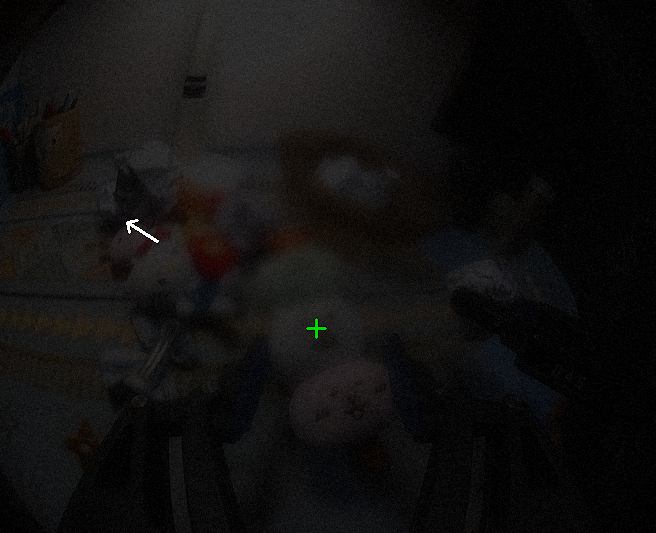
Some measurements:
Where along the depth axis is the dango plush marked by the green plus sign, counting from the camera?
That's 0.114 metres.

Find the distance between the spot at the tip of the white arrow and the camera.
Roughly 0.197 metres from the viewpoint.

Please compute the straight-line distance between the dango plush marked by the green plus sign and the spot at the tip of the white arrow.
About 0.229 metres, straight-line.

